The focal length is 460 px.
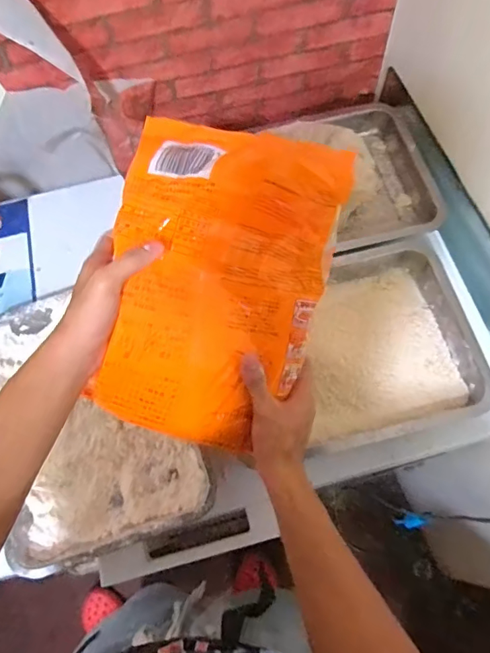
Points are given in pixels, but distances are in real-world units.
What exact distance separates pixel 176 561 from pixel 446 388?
0.425 meters

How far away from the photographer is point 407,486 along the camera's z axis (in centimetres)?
117.9

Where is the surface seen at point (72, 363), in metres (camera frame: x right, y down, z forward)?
(-0.145, 0.031, 0.385)

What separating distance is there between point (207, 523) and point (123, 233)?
1.285ft

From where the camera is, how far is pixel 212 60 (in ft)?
2.350

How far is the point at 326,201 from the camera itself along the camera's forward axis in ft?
1.475

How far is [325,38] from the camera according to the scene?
0.726 m

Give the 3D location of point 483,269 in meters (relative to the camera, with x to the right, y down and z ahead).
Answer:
(0.350, -0.084, 0.680)

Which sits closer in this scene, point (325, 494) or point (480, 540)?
point (480, 540)

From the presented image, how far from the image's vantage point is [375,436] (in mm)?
567

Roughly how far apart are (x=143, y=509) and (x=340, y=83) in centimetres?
75.5

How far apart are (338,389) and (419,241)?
10.33 inches

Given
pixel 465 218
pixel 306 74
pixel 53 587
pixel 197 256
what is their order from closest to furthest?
1. pixel 197 256
2. pixel 465 218
3. pixel 306 74
4. pixel 53 587

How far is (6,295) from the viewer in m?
0.712

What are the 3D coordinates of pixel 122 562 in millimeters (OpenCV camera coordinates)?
(-154, 296, 574)

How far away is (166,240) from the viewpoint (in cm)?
42.5

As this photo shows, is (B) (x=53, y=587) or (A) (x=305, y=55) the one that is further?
(B) (x=53, y=587)

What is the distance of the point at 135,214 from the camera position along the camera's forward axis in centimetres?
42.7

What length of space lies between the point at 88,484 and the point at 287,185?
45.0 cm

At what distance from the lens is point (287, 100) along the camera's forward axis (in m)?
0.830

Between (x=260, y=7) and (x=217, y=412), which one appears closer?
(x=217, y=412)

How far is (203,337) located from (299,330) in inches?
3.79

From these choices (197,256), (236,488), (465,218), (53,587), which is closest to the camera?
(197,256)
